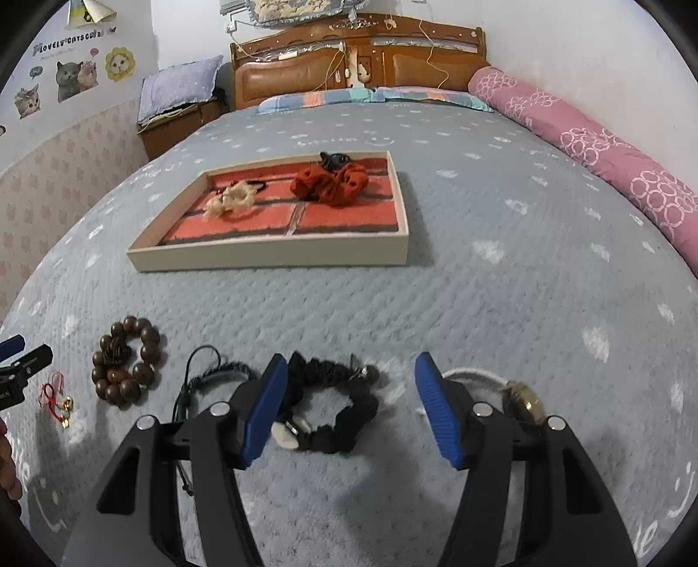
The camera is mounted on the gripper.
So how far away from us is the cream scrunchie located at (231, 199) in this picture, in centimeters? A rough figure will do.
33
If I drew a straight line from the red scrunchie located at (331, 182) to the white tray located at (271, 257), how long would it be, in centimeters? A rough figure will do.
12
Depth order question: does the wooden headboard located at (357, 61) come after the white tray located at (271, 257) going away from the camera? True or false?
True.
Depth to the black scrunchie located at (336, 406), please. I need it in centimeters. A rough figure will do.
16
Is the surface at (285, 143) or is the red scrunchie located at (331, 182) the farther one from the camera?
surface at (285, 143)
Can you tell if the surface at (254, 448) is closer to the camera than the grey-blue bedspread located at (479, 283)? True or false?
True.
